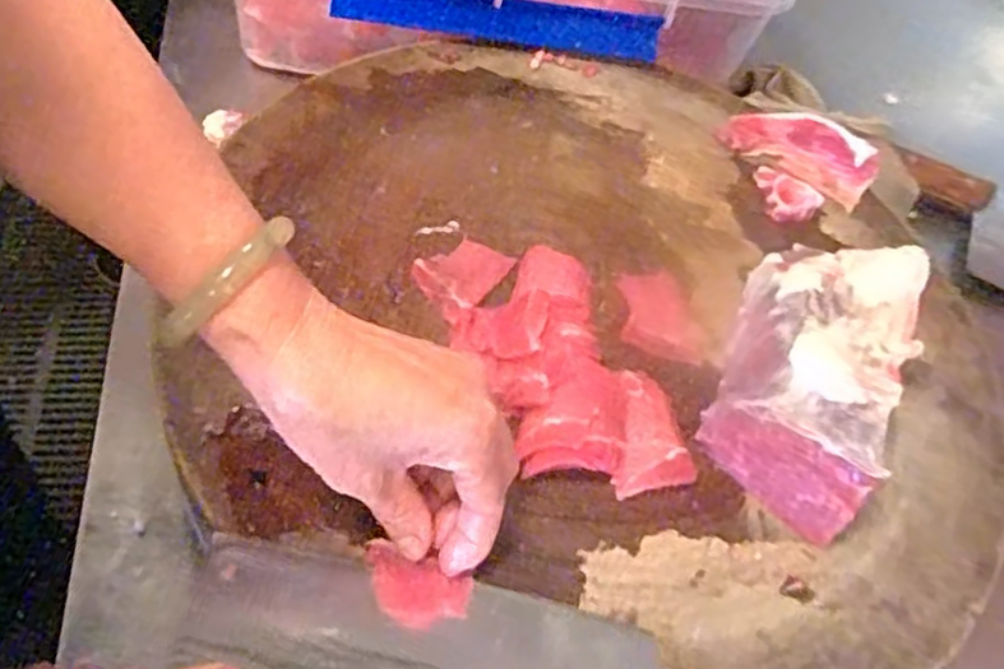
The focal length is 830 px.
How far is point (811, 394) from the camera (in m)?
0.395
